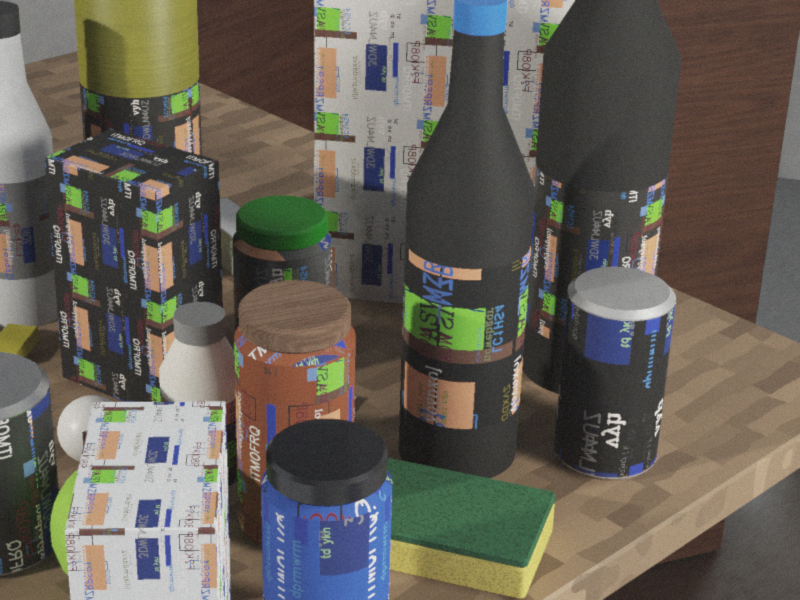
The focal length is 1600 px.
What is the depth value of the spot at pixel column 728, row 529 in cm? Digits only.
230.1
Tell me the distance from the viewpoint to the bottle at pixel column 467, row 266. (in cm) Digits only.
93.0
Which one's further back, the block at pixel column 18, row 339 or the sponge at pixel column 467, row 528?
block
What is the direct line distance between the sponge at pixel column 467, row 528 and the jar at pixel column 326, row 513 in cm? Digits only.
15.7
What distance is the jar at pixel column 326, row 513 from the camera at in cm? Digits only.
77.4
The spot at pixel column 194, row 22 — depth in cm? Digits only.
115.6
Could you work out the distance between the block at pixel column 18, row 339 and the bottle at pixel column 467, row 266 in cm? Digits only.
36.5
